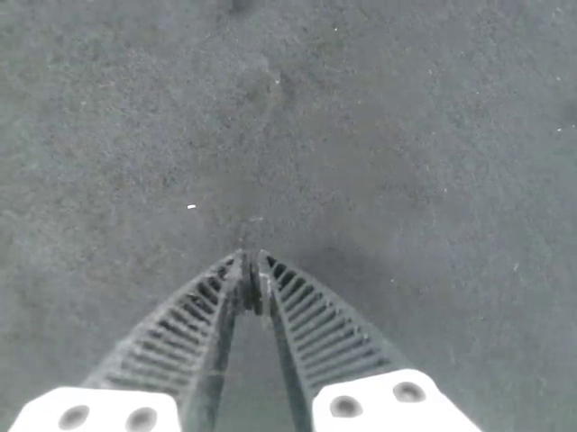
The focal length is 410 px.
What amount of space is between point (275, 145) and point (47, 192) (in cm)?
7.8

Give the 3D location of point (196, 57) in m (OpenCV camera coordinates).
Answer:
(-0.031, -0.055, 0.146)

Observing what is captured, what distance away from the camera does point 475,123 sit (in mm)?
161

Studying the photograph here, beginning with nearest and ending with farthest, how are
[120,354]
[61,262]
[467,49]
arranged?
[120,354]
[61,262]
[467,49]

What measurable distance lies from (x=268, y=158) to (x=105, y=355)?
86 millimetres

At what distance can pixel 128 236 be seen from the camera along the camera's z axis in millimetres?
139

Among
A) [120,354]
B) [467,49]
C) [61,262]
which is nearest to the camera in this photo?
[120,354]

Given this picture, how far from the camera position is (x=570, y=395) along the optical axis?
0.161 metres

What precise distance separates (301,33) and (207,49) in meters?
0.035

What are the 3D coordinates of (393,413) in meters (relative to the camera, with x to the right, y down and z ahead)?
(0.019, 0.036, 0.073)

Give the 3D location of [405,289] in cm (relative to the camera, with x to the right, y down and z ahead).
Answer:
(4.5, 2.9, 15.3)

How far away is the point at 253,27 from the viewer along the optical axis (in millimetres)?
150

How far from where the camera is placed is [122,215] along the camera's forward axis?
139 millimetres

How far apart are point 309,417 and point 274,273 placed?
5.0cm

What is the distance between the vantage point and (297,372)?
0.282 ft

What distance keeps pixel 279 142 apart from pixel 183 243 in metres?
0.049

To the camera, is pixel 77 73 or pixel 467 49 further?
pixel 467 49

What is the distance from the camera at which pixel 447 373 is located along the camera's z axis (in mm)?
154

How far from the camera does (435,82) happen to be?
0.522ft

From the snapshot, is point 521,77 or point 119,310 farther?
point 521,77

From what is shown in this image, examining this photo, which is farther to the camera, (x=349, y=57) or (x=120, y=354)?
(x=349, y=57)

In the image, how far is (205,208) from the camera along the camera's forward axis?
0.143m

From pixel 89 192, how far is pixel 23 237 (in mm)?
25
